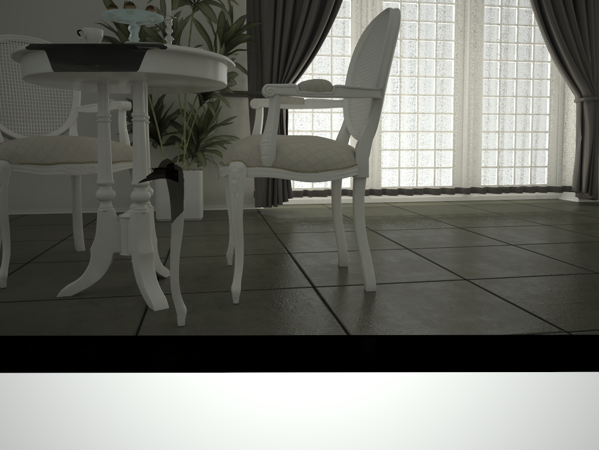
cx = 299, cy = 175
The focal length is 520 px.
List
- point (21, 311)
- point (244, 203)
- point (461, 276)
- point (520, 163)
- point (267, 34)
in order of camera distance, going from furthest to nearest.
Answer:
1. point (520, 163)
2. point (244, 203)
3. point (267, 34)
4. point (461, 276)
5. point (21, 311)

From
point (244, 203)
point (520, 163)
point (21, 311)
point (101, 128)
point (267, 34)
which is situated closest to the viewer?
point (21, 311)

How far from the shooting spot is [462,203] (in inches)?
187

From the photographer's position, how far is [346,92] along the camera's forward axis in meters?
1.76

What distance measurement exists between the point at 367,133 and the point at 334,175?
0.69ft

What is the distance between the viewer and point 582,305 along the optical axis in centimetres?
171

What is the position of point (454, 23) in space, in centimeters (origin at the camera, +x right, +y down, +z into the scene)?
(134, -131, 446)

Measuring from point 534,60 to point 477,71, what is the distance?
1.79 ft

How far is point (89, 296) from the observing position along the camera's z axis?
182 centimetres

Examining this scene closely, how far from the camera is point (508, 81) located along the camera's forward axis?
183 inches

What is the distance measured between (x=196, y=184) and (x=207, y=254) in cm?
122

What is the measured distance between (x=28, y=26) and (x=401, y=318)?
3733 millimetres

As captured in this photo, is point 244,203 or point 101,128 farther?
point 244,203

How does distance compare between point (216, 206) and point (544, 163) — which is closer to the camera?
point (216, 206)

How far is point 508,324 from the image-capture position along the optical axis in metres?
1.52

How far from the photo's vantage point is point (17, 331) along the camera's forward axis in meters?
1.48

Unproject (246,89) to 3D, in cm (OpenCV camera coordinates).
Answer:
(-44, -72, 427)

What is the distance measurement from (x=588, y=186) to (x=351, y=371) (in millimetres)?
3880

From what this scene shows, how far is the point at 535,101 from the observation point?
4.63 meters

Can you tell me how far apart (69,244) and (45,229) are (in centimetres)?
64

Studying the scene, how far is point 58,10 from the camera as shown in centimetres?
400

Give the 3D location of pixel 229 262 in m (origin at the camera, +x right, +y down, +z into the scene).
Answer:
(-0.31, 0.38, 2.27)

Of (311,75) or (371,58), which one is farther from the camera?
(311,75)
